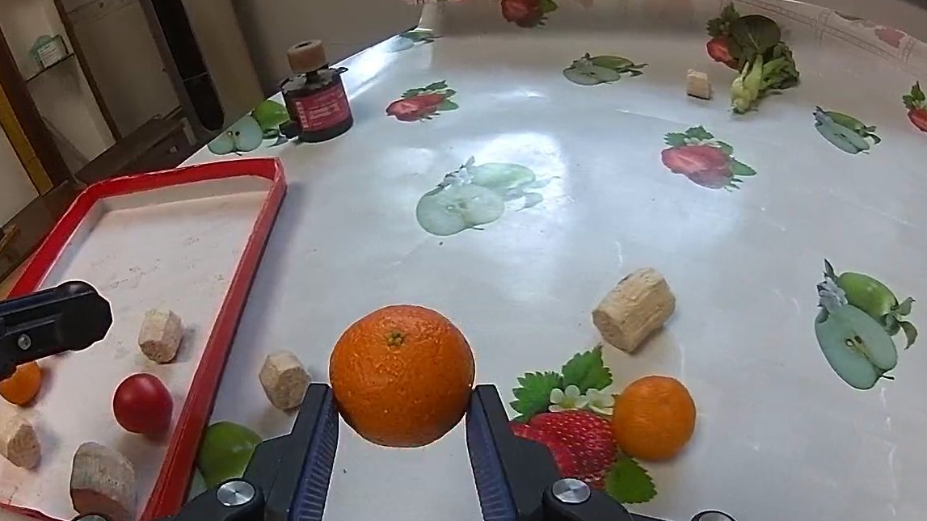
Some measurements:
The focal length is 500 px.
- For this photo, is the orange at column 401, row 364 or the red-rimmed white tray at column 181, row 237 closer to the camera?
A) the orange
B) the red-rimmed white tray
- A) the orange
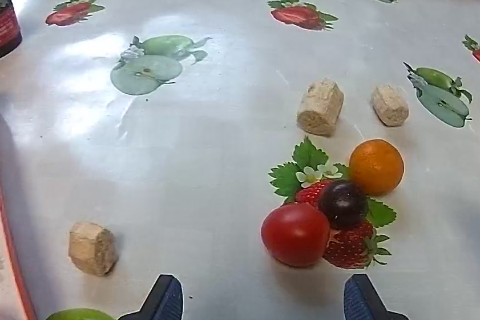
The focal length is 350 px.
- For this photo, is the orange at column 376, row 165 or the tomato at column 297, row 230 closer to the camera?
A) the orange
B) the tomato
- B) the tomato
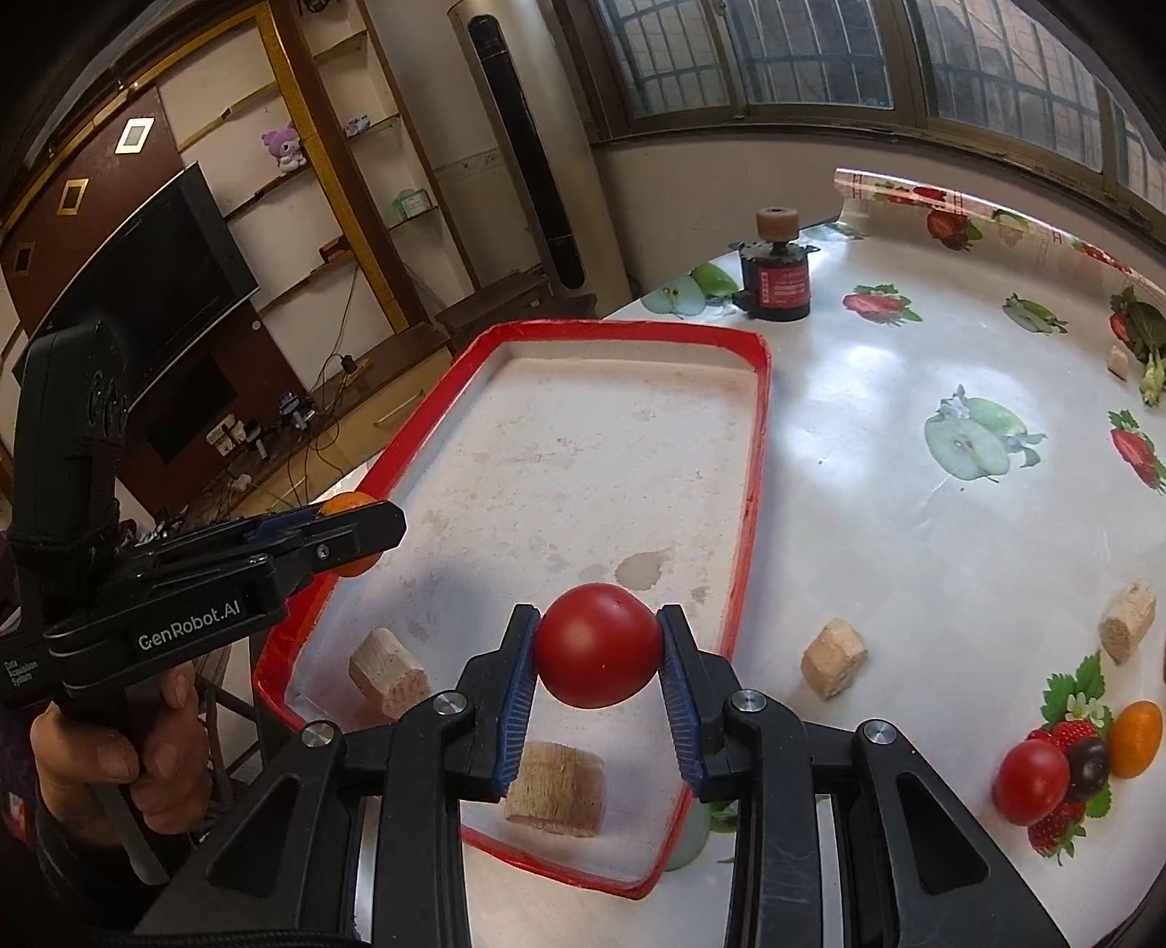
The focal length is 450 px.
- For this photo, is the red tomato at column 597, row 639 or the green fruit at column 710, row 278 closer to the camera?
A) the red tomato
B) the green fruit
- A) the red tomato
